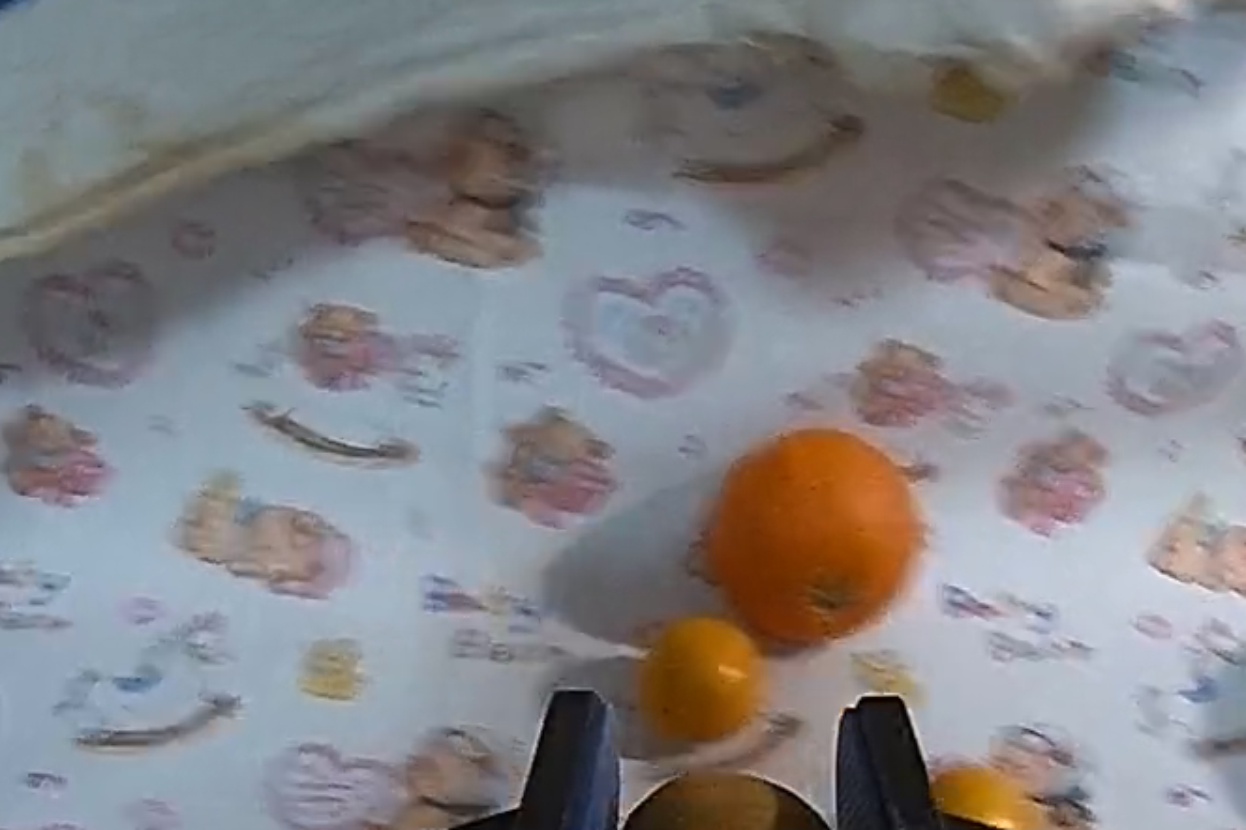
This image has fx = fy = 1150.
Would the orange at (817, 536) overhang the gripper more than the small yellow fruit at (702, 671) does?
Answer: yes
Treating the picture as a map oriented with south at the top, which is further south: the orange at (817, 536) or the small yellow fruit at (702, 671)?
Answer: the orange
